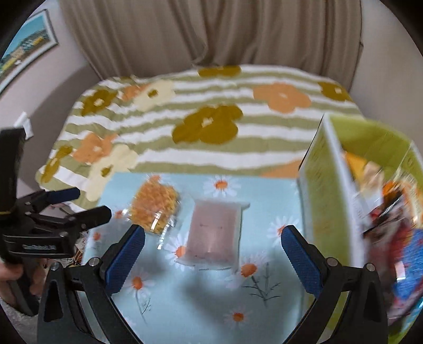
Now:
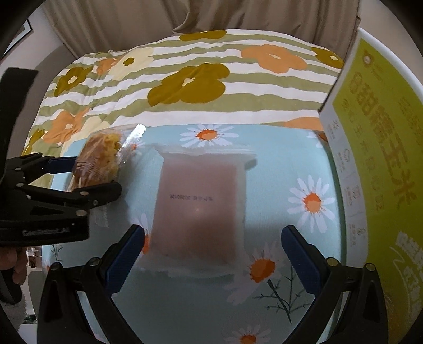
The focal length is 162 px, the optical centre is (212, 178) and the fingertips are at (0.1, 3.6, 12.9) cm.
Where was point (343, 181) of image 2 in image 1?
[306, 218]
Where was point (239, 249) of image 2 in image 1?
[235, 257]
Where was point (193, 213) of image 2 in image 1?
[211, 235]
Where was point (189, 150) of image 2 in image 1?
[209, 198]
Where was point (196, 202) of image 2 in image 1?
[213, 229]
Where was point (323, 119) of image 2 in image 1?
[300, 175]
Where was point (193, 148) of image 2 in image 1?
[212, 197]
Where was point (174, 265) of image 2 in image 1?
[200, 262]
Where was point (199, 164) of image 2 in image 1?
[215, 207]
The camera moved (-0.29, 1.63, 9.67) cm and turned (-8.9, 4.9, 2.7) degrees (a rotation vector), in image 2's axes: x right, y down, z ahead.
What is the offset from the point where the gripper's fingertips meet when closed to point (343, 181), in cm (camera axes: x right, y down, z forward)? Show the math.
Match in image 1: (306, 218)
Lens distortion: too large to triangulate
Depth by eye ≈ 11.1 cm
Right of the camera ≈ 11.9 cm
Down from the camera ≈ 0.3 cm
From the fingertips = (right, down, depth) - fingertips = (11.9, 0.3, 11.1) - (0.1, 3.6, 12.9) = (11.8, -3.3, -1.8) cm
Between the fingers? no
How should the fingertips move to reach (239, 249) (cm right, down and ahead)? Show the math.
Match in image 1: (235, 257)
Lens distortion: too large to triangulate
Depth by eye ≈ 11.5 cm
Right of the camera ≈ 2.1 cm
Down from the camera ≈ 5.5 cm
From the fingertips = (right, down, depth) - fingertips = (2.1, 5.5, 11.5) - (0.1, 3.6, 12.9) = (2.0, 1.9, -1.4) cm
Between the fingers? maybe
